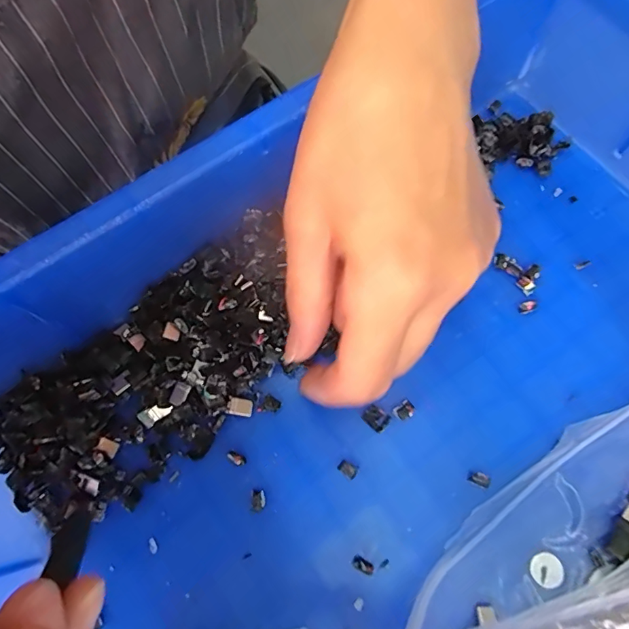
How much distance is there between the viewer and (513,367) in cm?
22.3

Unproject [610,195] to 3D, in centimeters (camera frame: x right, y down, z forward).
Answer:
(15.9, -6.4, 25.2)

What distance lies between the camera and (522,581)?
193 millimetres

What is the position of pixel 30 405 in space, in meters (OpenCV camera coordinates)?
(-0.125, 0.040, 0.207)

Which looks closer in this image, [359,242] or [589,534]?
[359,242]

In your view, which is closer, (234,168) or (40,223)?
(234,168)

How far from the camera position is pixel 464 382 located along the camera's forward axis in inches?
8.68

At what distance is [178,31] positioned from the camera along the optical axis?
7.93 inches

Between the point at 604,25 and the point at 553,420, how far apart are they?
18.5 cm

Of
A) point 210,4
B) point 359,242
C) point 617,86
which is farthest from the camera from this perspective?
point 617,86

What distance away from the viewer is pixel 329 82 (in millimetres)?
143

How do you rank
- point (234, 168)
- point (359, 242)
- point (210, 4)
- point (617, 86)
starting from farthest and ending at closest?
point (617, 86) > point (210, 4) > point (234, 168) > point (359, 242)

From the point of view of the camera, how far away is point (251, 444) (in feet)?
0.704

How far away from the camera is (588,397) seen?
0.215 meters

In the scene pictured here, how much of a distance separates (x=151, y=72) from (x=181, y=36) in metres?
0.020

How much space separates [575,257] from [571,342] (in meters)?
0.045

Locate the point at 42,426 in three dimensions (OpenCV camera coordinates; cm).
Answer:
(-12.0, 4.9, 20.7)

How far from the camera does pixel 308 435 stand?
217mm

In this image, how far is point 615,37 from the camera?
0.218 m

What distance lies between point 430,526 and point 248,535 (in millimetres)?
78

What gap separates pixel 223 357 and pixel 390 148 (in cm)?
12.5

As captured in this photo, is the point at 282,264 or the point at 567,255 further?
the point at 567,255

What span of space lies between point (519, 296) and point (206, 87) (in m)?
0.192
